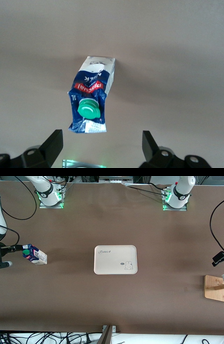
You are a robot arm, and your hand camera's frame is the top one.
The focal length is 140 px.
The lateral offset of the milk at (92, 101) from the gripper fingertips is two centimetres to the left.
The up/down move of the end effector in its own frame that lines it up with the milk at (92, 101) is three centimetres up.
